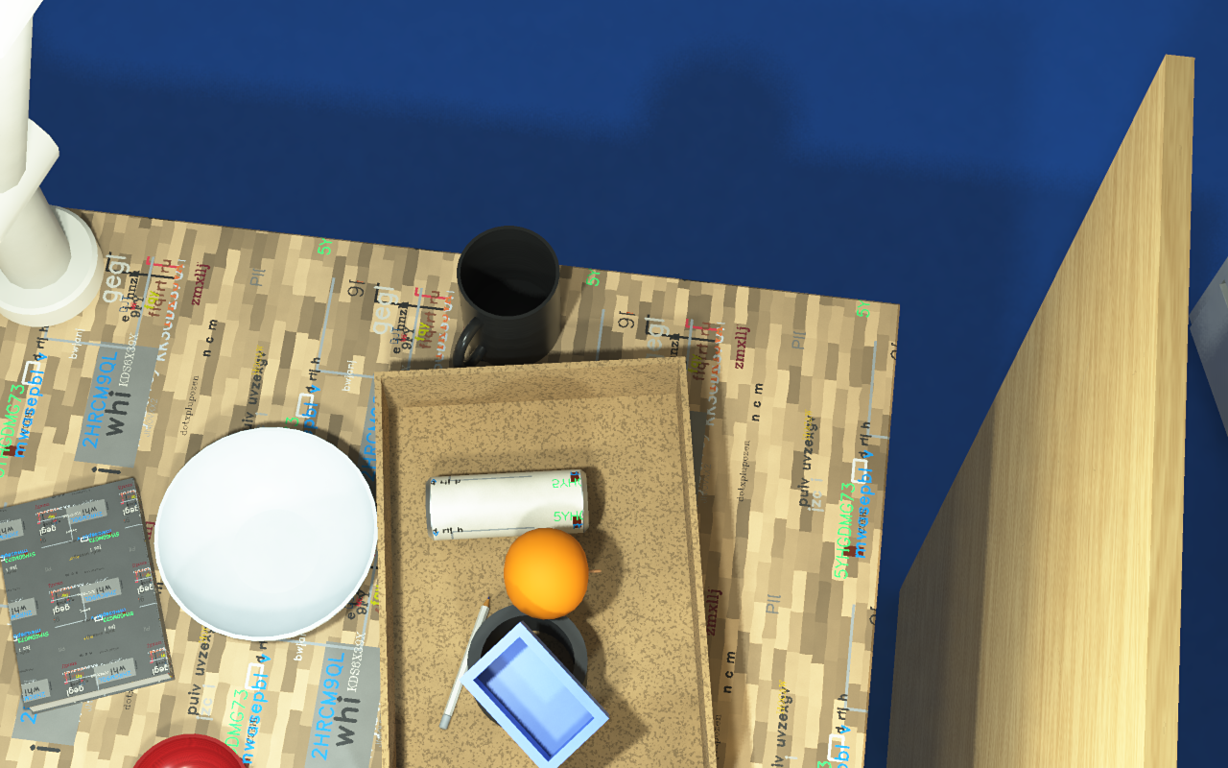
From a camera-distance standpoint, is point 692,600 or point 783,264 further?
point 783,264

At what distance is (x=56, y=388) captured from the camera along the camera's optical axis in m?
1.855

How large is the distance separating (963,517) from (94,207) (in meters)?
1.335

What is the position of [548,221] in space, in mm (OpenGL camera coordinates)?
(-90, 222, -2922)

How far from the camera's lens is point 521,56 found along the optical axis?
301.5 centimetres

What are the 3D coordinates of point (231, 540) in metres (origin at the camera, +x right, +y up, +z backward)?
(-0.322, -0.131, -1.803)

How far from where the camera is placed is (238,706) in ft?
5.761

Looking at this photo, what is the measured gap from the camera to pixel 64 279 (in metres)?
1.855

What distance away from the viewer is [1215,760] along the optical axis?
2.663 meters

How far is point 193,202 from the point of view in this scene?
9.602 ft

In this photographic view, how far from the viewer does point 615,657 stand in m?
1.771

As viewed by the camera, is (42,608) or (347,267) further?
(347,267)

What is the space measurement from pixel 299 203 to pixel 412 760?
4.393 feet

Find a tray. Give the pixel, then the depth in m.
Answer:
(534, 697), 1.701 m

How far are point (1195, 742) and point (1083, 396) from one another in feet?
3.881

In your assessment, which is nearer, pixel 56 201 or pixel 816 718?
pixel 816 718

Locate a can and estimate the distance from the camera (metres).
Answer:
[506, 504], 1.764 metres

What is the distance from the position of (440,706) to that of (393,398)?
266 millimetres

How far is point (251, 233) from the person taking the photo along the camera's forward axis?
1.911 m
